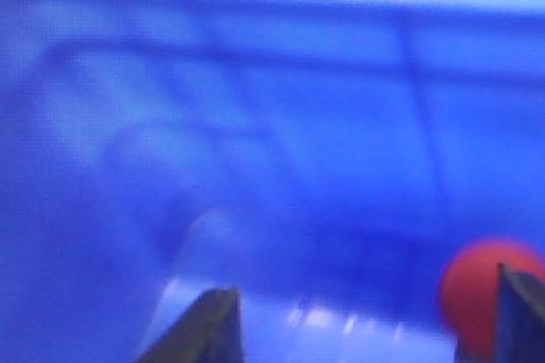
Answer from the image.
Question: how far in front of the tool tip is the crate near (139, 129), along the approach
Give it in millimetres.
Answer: 155mm

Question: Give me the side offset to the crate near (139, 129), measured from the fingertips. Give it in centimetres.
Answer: left 8.4cm

